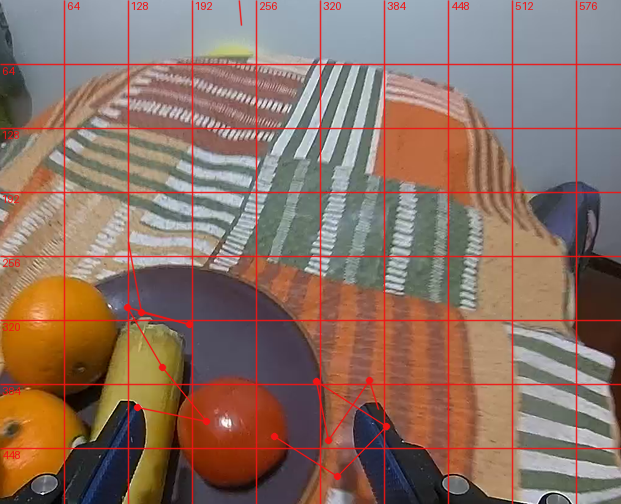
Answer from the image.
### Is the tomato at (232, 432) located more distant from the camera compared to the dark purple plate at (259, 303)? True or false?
false

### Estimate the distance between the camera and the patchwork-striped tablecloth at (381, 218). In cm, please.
Its depth is about 33.2 centimetres.

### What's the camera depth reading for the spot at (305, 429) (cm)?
Around 15.8 centimetres.

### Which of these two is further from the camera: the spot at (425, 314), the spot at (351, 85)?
Looks like the spot at (351, 85).

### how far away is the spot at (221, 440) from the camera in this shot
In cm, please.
I'd say 13.3 centimetres.

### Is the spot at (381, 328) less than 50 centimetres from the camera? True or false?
true

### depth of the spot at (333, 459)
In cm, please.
About 16.0 centimetres.

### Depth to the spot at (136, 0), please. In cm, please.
Close to 95.7 centimetres.

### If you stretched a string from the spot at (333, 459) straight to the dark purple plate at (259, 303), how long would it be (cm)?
Roughly 9.5 centimetres.

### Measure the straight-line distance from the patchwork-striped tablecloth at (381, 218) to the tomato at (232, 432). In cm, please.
They're about 24.0 centimetres apart.

